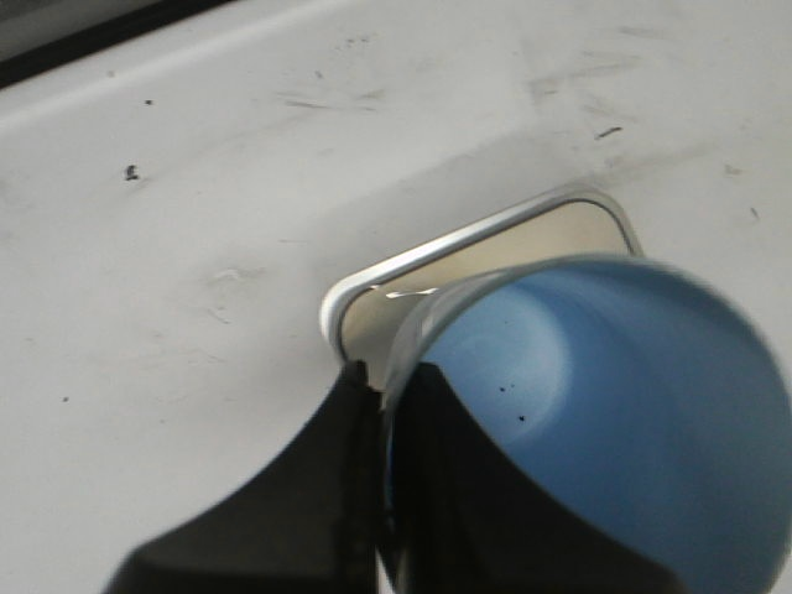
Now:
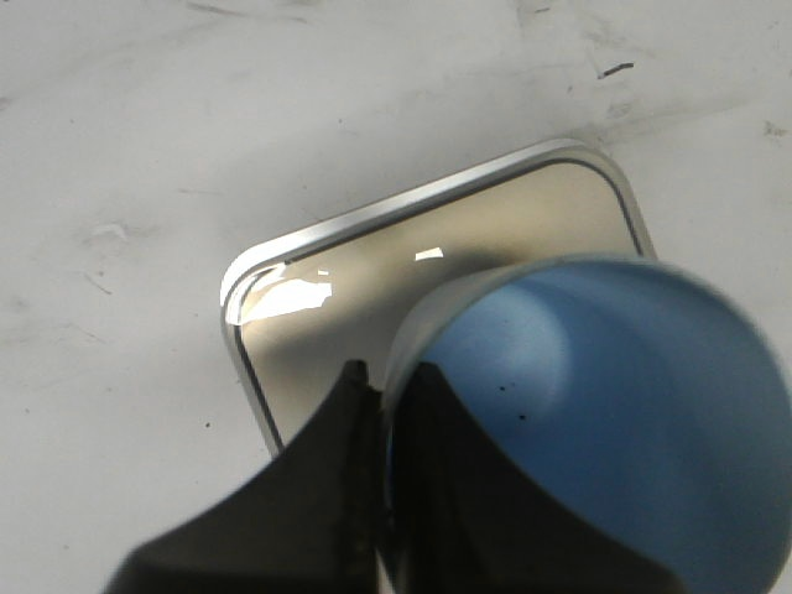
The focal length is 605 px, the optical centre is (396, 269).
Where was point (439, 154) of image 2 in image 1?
[477, 202]
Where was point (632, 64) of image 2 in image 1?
[621, 128]
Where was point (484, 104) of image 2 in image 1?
[509, 163]
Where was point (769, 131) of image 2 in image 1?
[728, 172]
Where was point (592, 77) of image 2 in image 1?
[590, 138]
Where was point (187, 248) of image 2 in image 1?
[286, 284]
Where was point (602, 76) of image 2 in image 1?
[598, 137]
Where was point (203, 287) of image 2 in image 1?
[300, 314]
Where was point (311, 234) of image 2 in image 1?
[391, 265]
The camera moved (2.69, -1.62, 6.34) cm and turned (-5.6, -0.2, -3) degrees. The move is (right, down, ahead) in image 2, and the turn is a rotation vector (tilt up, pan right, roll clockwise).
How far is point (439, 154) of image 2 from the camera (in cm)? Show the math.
In image 1: (477, 202)
Lens distortion: small
With the camera's turn undone = (477, 202) rotated by (5.6, 0.2, 3) degrees = (485, 146)
Parallax in x = 485 − 439 = 46 px
Pixels from centre = 485 − 396 = 89 px
Depth = (focal length × move right − pixels from centre × move ahead) ÷ parallax = (605 × 2.69 − 89 × 6.34) ÷ 46 = (1627.45 − 564.26) ÷ 46 = 1063.19 ÷ 46 = 23.1 cm
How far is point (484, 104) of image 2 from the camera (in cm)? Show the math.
In image 1: (509, 163)
Lens distortion: small
With the camera's turn undone = (509, 163) rotated by (5.6, 0.2, 3) degrees = (521, 107)
Parallax in x = 521 − 484 = 37 px
Pixels from centre = 521 − 396 = 125 px
Depth = (focal length × move right − pixels from centre × move ahead) ÷ parallax = (605 × 2.69 − 125 × 6.34) ÷ 37 = (1627.45 − 792.5) ÷ 37 = 834.95 ÷ 37 = 22.6 cm
